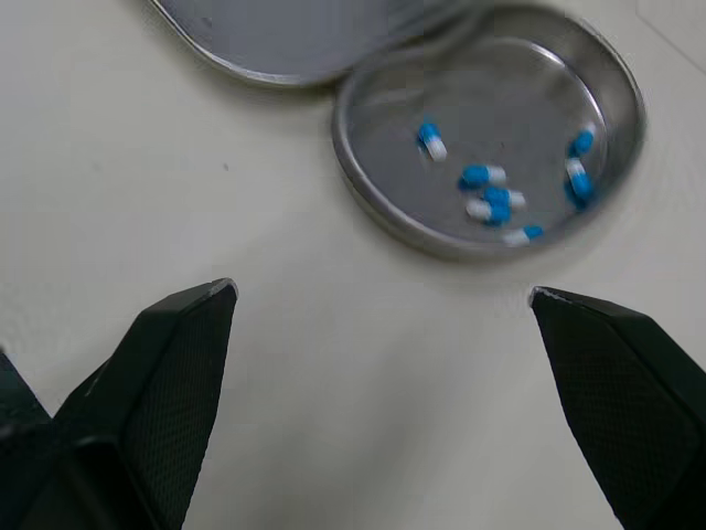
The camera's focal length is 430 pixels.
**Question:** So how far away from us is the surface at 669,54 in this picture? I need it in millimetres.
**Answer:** 294 millimetres

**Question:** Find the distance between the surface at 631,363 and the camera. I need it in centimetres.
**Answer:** 6.7 centimetres

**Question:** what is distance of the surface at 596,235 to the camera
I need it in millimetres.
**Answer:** 216 millimetres

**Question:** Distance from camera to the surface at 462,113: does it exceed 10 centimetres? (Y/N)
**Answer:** Y

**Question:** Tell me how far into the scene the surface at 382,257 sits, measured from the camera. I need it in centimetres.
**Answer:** 18.6 centimetres

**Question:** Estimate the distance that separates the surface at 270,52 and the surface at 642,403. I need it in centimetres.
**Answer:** 21.0 centimetres

